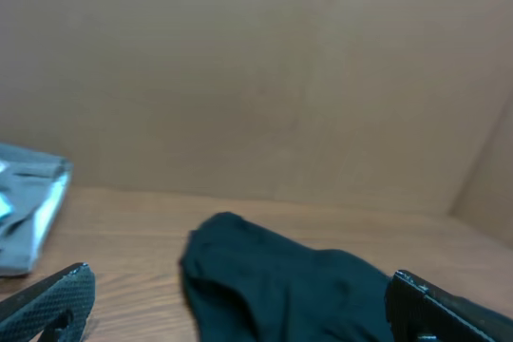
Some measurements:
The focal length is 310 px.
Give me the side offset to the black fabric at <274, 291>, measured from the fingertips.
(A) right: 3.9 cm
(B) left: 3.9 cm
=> A
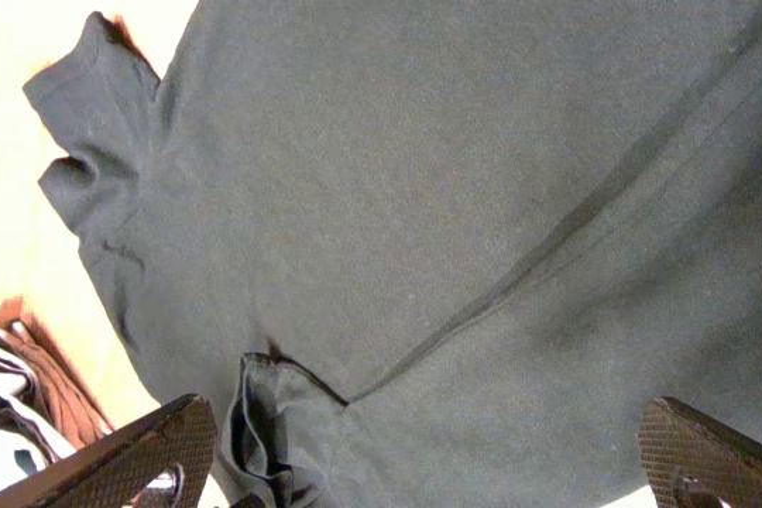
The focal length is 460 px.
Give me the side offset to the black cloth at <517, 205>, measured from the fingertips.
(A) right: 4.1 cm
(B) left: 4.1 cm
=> A
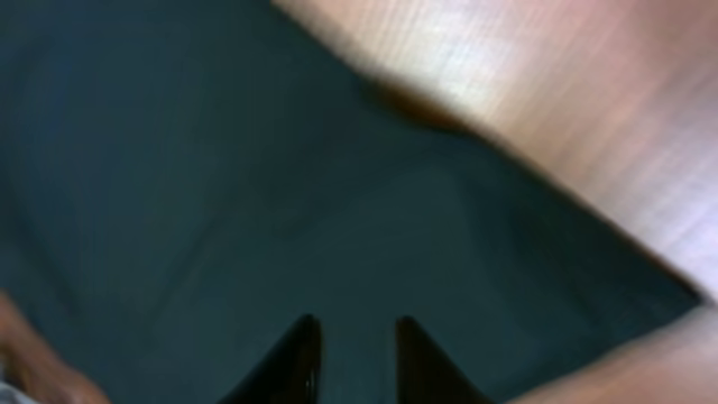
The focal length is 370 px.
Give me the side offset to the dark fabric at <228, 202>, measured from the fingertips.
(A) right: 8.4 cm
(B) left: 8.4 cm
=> B
